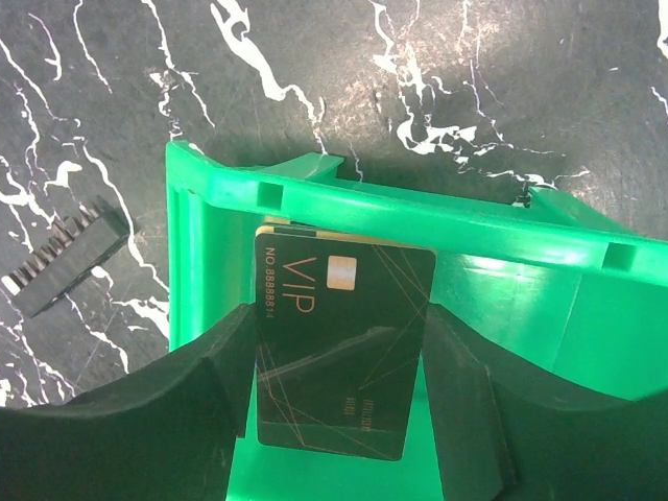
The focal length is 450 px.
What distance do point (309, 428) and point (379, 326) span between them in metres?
0.05

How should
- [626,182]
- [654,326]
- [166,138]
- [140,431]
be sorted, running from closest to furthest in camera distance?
[140,431] → [654,326] → [626,182] → [166,138]

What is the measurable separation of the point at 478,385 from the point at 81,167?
205 millimetres

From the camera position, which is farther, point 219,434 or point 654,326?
point 654,326

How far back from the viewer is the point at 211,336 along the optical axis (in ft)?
0.37

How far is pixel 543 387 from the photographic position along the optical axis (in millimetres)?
74

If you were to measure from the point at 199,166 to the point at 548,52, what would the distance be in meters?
0.13

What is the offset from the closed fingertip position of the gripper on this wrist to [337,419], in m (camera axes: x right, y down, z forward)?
(-0.001, 0.038, 0.007)

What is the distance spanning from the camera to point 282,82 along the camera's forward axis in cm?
18.7

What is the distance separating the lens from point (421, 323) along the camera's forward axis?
0.465 ft

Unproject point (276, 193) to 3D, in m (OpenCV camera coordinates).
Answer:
(-0.015, -0.015, 0.120)

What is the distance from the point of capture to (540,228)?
0.11 meters

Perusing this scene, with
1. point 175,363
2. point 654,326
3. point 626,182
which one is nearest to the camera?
point 175,363

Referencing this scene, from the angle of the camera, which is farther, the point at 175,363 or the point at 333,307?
the point at 333,307

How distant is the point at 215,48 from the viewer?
0.615 ft

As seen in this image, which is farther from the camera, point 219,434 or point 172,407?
point 219,434

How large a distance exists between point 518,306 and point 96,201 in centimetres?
20.1

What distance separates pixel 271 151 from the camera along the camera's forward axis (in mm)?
197

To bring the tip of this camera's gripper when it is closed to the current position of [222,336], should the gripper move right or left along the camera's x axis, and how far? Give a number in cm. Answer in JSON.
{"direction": "left", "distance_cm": 3.0}

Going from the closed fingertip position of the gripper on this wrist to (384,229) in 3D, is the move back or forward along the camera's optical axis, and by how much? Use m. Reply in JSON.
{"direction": "back", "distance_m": 0.031}

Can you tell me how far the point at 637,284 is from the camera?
0.14 m

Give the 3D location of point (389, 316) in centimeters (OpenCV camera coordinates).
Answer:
(1.8, 2.1, 14.2)

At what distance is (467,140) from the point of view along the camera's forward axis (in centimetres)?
18.1

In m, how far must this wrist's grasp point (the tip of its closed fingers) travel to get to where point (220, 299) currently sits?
0.06

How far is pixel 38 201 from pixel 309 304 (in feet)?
0.54

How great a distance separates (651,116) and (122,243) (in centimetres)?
23.5

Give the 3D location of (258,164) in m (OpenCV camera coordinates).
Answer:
(-0.033, -0.038, 0.199)
